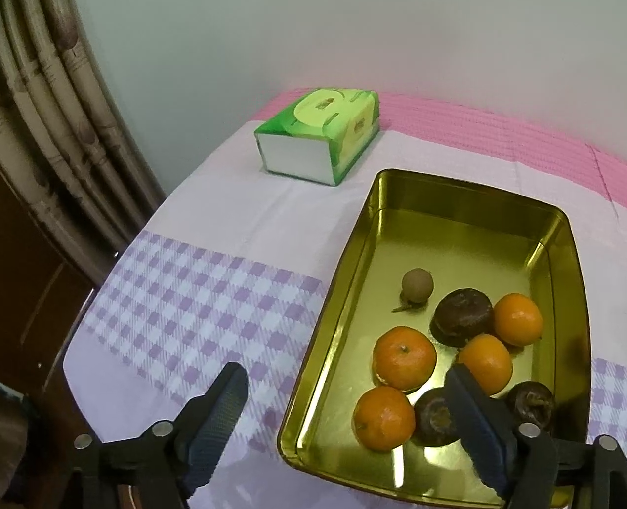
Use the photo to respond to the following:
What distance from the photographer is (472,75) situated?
0.37 m

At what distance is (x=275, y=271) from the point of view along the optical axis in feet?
0.84

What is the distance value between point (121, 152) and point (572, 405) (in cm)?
116.6

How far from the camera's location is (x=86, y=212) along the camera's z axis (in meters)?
0.77

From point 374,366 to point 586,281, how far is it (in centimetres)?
22.3

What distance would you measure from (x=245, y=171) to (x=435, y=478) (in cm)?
36.8

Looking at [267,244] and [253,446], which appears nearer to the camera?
[253,446]

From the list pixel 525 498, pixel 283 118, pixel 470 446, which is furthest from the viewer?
pixel 283 118

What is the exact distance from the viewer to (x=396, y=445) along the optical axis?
0.461ft

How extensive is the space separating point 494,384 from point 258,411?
0.16 metres

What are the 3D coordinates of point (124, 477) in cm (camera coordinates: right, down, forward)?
(-5.4, 5.7, 5.3)

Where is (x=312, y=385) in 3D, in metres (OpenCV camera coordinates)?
(-0.002, 0.083, 0.181)

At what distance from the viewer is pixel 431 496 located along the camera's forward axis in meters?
0.13

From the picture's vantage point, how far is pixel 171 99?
67.0 centimetres

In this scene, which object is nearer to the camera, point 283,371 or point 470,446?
point 470,446

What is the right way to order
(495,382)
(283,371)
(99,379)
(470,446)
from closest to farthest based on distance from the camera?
(470,446), (495,382), (283,371), (99,379)

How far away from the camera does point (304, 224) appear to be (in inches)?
11.26

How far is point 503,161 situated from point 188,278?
1.254 feet

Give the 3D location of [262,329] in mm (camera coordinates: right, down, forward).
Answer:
(-40, 56, 223)

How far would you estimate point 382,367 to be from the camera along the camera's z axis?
6.63 inches

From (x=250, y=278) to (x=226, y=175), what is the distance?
176 millimetres

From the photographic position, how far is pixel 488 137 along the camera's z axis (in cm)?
35.2

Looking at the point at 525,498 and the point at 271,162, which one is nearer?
the point at 525,498
